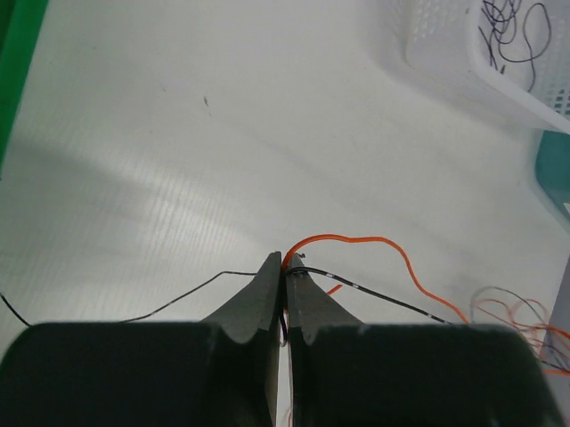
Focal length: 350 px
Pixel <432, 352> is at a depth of thirty-one millimetres.
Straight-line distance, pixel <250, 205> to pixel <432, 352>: two hundred ninety-five millimetres.
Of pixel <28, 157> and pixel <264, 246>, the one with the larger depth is pixel <264, 246>.
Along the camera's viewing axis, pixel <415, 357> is thirty-one millimetres out.
